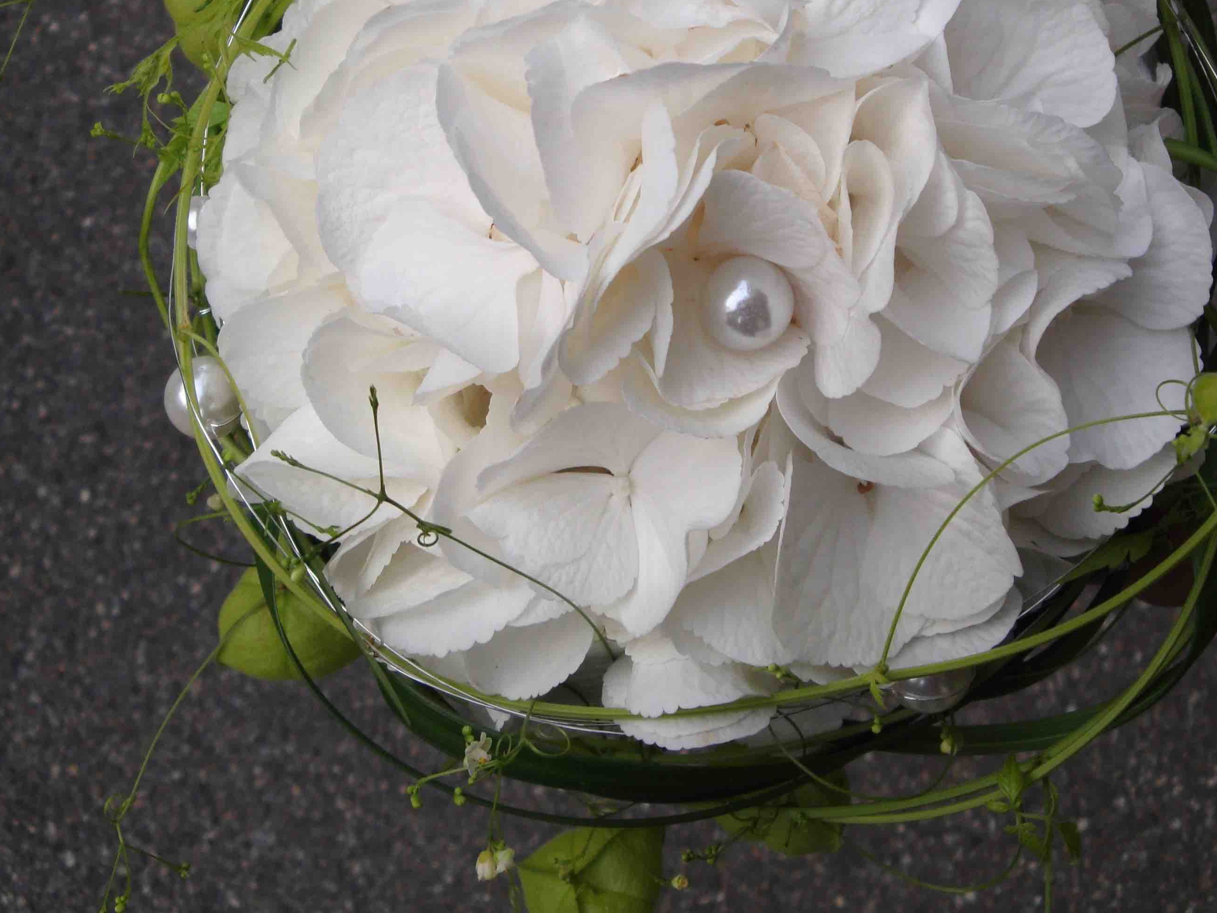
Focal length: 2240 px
1. I'm wondering how far the round white bouquet at (711, 233) is from the white hydrangea petal at (504, 170).
39 millimeters
2. What length does the white hydrangea petal at (504, 170) have?
44 millimeters
3. If I'm looking through this camera, how far away is the round white bouquet at (711, 233)?
401 millimeters
